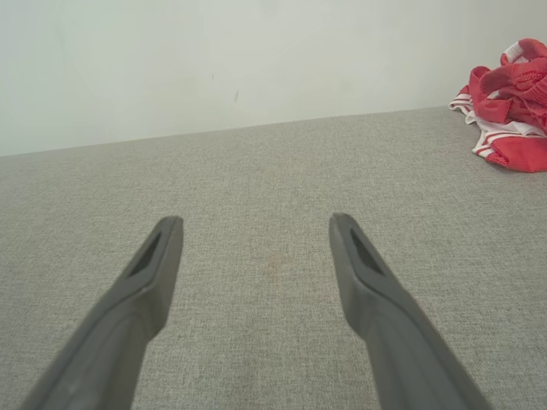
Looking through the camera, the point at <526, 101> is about 326 mm away.
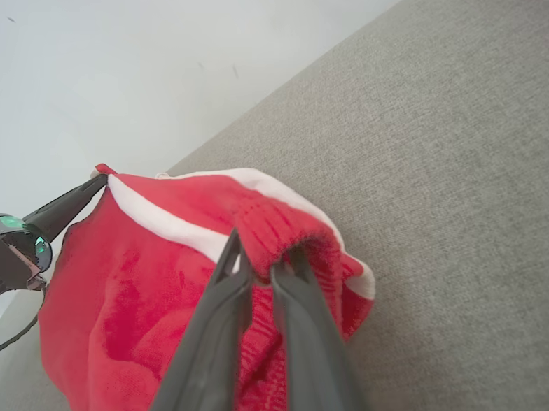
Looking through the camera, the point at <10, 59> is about 524 mm away.
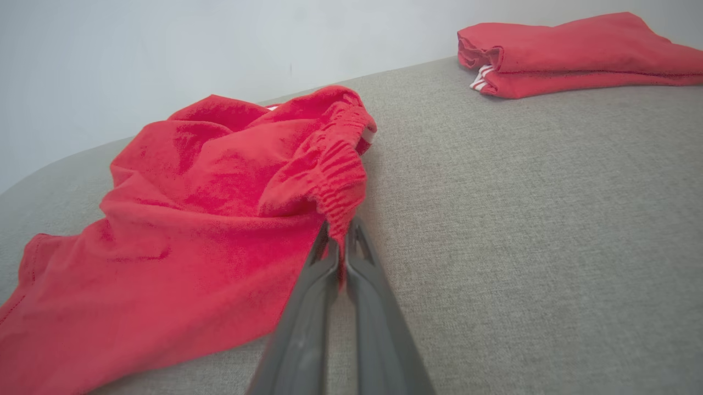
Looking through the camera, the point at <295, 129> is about 207 mm away.
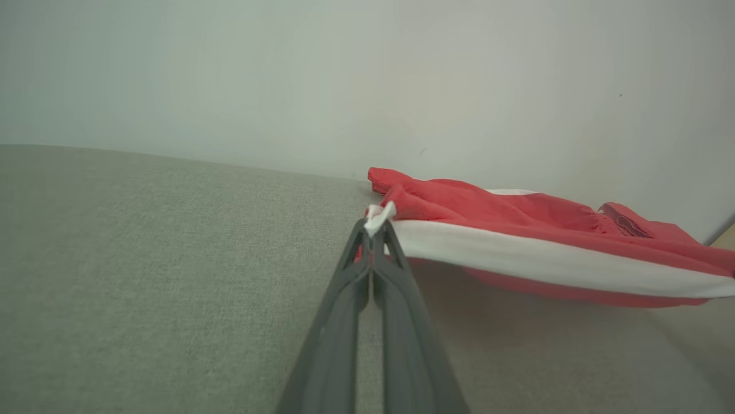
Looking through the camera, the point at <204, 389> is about 136 mm away.
